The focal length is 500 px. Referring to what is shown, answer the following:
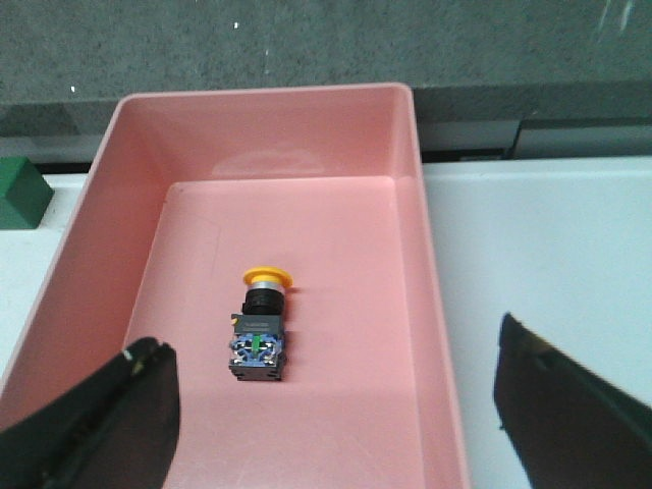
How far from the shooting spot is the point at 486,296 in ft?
1.292

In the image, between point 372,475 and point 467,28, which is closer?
point 372,475

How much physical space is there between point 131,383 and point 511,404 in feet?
0.252

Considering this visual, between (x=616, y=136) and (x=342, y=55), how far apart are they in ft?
0.857

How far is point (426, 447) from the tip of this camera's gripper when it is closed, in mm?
234

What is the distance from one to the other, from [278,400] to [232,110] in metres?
0.233

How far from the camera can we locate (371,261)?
1.372 feet

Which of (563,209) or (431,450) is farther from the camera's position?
(563,209)

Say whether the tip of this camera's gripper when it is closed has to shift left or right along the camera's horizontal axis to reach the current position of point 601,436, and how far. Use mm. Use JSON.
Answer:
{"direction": "right", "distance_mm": 38}

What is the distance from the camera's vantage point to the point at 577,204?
1.453 feet

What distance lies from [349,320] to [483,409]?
11.1cm

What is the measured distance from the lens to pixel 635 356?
14.07 inches

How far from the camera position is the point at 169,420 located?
113 mm

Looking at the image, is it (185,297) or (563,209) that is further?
(563,209)

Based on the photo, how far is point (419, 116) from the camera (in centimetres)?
43.8

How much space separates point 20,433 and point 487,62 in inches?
16.98

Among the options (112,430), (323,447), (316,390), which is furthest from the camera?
(316,390)

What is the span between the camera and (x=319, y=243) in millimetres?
432

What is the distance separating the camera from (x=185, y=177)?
480 millimetres

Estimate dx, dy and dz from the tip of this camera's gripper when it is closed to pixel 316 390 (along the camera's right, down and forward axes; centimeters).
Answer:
(-0.7, 7.9, 23.7)

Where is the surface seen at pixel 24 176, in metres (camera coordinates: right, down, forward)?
(-0.267, -0.050, 0.454)

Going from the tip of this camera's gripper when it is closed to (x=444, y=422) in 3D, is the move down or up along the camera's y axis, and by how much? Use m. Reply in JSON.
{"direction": "down", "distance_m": 0.064}

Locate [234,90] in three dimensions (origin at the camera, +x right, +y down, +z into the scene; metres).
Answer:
(-0.074, -0.120, 0.424)

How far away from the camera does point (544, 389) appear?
0.092 metres

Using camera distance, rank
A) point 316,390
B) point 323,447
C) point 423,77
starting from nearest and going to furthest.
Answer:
point 323,447 < point 316,390 < point 423,77

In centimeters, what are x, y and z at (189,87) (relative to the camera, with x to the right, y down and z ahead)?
(-11.3, -12.4, 42.9)

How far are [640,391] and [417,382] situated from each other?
0.150 m
